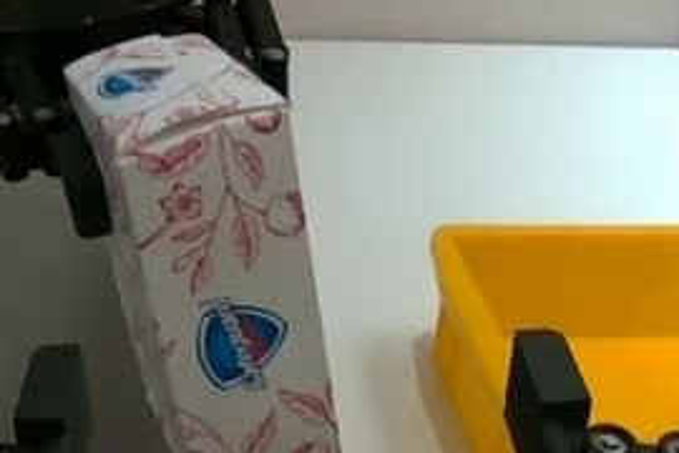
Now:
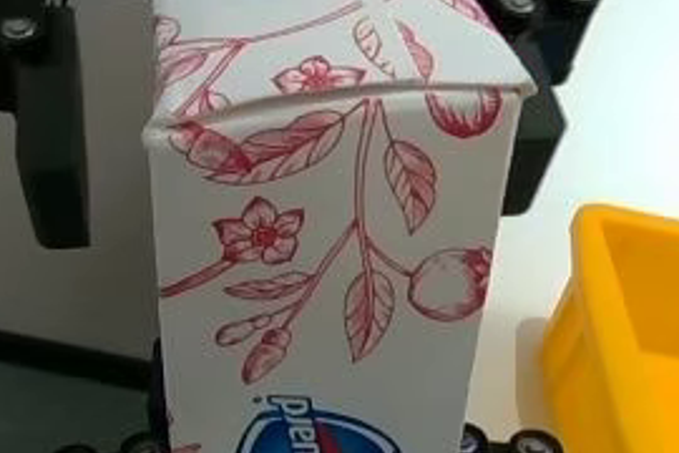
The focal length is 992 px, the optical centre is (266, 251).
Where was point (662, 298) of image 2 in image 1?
[518, 290]
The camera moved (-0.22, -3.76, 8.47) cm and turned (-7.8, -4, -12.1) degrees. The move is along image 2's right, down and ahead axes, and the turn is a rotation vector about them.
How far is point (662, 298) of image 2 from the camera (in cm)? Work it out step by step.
Match in image 1: (518, 290)
Lens distortion: small
With the camera's turn undone = (518, 290) rotated by (7.8, 4, 12.1) degrees = (593, 216)
Parallax in y = 216 - 298 = -82 px
Pixels from centre = 216 - 251 = -35 px
Depth = (focal length · move down - pixels from centre · move ahead) / parallax = (992 · (-3.76) - (-35) · 8.47) / (-82) = (-3729.92 - (-296.45)) / (-82) = -3433.47 / (-82) = 41.9 cm
